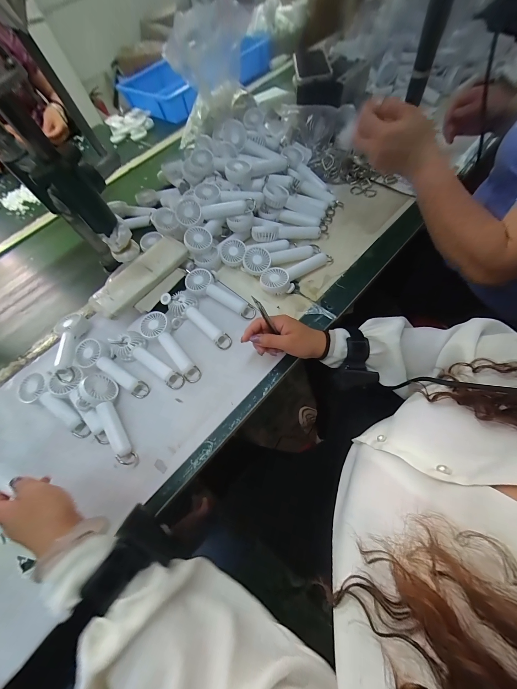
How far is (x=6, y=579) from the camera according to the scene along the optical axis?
0.36 m

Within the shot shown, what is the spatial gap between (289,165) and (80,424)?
69.9cm

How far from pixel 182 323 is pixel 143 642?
0.42m

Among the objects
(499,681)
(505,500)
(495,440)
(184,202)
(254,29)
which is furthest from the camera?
(254,29)

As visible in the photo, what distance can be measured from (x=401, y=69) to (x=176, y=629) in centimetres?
129.9

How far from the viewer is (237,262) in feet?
1.68

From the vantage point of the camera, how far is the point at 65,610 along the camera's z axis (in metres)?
0.22

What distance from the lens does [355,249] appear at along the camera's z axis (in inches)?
20.29

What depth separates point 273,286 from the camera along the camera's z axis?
18.31 inches

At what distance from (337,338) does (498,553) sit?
0.28 metres

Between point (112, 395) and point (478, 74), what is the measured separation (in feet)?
4.26

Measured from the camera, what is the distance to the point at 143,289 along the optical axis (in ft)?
1.61

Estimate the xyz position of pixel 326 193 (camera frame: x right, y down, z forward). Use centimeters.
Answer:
(16.1, -35.7, 57.5)

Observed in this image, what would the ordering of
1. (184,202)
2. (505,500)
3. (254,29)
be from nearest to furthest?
(505,500) → (184,202) → (254,29)

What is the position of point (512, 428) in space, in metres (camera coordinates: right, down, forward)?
(0.198, 0.066, 0.190)

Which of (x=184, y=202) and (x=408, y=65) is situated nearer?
(x=184, y=202)

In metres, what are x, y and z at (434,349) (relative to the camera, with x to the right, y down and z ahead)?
(0.259, 0.008, 0.360)

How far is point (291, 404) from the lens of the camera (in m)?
1.07

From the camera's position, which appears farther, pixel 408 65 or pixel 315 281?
pixel 408 65

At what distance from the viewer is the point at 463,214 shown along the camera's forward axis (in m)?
0.39

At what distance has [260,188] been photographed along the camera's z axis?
56.1 centimetres

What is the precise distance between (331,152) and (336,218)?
0.17 meters
